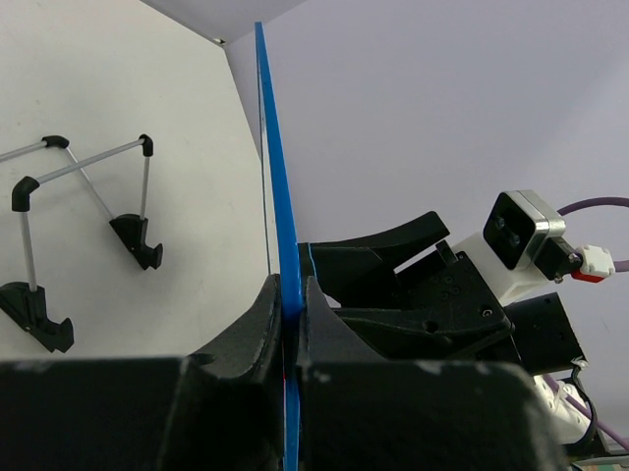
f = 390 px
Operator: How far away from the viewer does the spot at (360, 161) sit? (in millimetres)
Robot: 834 millimetres
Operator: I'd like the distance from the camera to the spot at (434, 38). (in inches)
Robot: 29.6 inches
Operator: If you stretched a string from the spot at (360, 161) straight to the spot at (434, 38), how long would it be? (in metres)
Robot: 0.277 metres
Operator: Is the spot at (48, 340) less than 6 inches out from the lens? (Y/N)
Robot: N
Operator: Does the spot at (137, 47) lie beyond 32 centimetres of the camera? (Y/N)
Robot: Y
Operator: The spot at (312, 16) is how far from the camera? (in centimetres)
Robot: 82.8 centimetres
